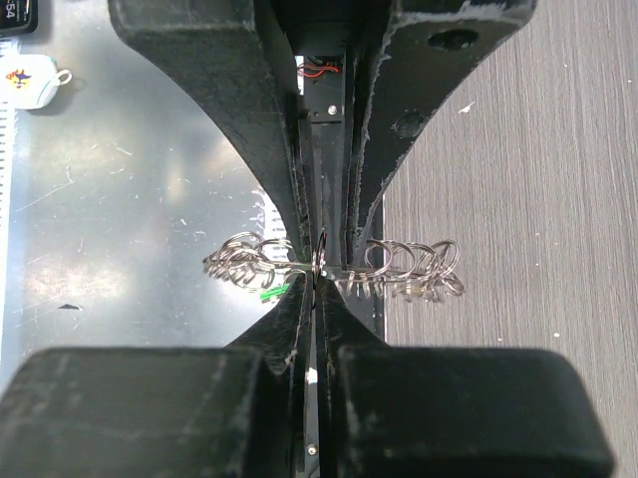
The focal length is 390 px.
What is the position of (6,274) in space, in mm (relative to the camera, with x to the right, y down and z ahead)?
(-391, 45, 481)

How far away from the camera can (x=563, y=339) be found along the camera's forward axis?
1.401 feet

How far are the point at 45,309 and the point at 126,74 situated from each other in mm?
310

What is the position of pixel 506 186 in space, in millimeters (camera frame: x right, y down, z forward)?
(214, -60, 447)

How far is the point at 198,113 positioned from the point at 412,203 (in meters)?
0.283

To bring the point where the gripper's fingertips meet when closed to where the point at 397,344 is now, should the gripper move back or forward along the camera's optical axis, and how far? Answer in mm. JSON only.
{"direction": "forward", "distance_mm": 292}

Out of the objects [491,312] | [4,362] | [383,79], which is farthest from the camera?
[4,362]

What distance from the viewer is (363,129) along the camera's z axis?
0.092 metres

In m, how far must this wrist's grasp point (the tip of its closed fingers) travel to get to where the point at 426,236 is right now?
0.325

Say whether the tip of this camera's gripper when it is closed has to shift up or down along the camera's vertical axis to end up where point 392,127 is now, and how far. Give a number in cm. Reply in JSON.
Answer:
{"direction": "up", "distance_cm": 4.4}

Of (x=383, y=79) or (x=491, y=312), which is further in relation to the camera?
(x=491, y=312)

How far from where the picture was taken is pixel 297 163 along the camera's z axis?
106mm

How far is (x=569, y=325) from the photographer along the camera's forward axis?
0.428 m

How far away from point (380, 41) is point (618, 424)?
1.721 feet

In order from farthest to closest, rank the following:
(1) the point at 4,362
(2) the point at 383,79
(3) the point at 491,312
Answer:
(1) the point at 4,362 → (3) the point at 491,312 → (2) the point at 383,79

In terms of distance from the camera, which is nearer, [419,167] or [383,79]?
[383,79]

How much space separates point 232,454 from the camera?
0.107 feet

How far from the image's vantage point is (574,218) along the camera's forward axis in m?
0.438

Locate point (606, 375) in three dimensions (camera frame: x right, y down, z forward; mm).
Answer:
(311, 150, 420)

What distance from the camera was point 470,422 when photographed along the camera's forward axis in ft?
0.101

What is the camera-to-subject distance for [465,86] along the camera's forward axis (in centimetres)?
46.0

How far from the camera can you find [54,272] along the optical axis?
1.565ft

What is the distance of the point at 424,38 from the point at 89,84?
22.11 inches

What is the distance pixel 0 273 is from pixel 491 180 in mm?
608

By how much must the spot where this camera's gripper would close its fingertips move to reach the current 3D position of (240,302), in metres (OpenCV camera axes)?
(-0.091, 0.057, 0.310)

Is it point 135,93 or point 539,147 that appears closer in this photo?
point 539,147

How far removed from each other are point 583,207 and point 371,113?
455mm
